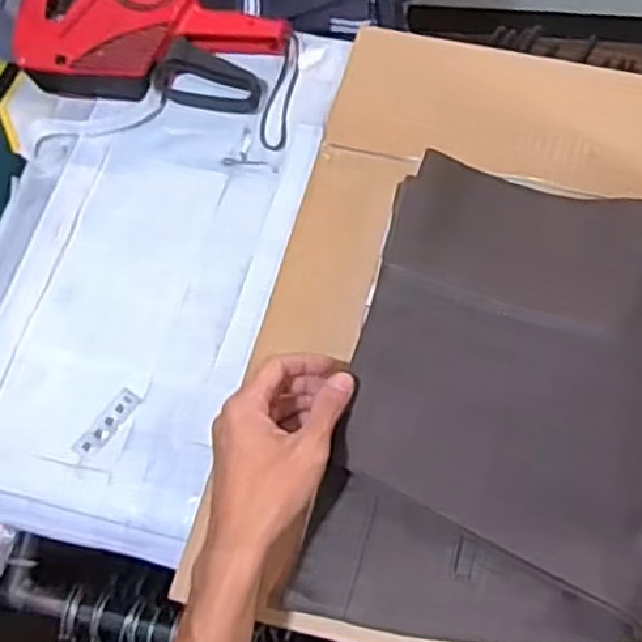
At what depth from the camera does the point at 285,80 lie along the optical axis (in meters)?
0.74

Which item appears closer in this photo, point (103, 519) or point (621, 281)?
point (621, 281)

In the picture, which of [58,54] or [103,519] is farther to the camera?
[58,54]

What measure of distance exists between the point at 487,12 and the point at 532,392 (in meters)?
1.42

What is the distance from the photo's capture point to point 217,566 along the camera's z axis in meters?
0.51

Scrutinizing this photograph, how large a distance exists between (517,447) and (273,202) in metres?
0.30

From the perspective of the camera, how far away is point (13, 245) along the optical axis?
2.444 feet

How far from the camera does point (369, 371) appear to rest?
0.58 meters

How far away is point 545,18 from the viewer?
1.72 meters

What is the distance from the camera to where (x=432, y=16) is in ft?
5.81

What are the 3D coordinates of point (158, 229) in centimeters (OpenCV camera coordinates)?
(-12.9, -7.8, 72.4)

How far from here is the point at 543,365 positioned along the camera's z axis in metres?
0.55

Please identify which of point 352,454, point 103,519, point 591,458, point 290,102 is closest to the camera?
point 591,458

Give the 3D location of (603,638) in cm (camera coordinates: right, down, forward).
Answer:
(19.8, 22.3, 52.4)

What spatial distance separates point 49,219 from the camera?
0.74 m

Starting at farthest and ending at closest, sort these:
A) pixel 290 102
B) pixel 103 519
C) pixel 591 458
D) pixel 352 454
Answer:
pixel 290 102 → pixel 103 519 → pixel 352 454 → pixel 591 458

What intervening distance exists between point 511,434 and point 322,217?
25.5 centimetres

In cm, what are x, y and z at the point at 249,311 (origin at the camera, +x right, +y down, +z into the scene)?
(-5.2, -0.7, 67.9)

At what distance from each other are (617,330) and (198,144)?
411 mm

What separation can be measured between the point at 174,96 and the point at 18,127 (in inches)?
5.90

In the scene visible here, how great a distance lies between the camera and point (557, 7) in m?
1.68

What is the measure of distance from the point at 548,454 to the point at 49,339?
1.361ft
